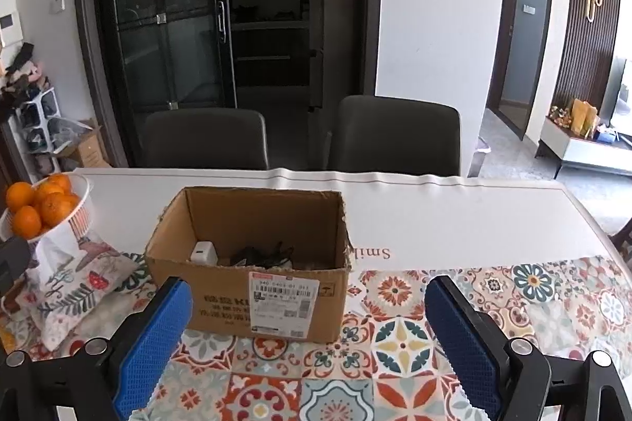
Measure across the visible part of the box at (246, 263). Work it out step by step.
True size ≈ 20.7 cm
Opposite edges: (243, 336), (251, 188)
Apparent size = √((251 − 243)² + (336 − 188)²) = 148 px
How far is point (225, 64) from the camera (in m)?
1.52
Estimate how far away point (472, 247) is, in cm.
55.3
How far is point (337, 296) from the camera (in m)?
0.34
